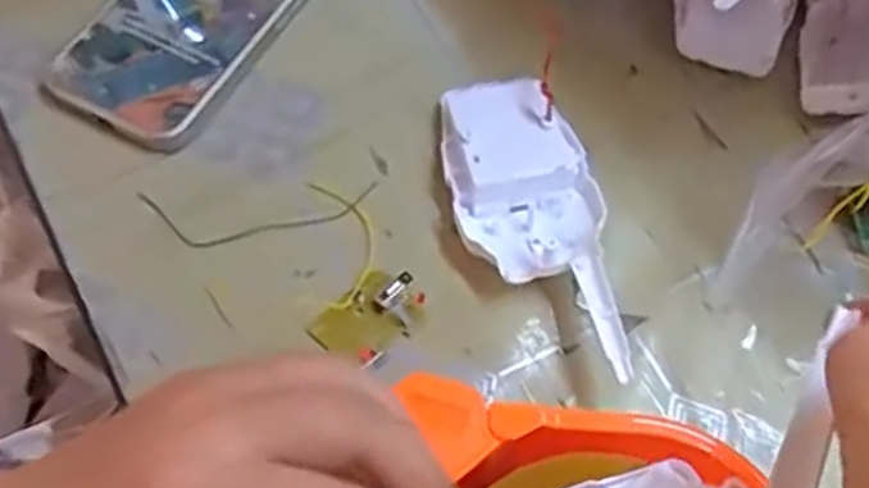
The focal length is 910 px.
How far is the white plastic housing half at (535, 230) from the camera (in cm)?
39.8
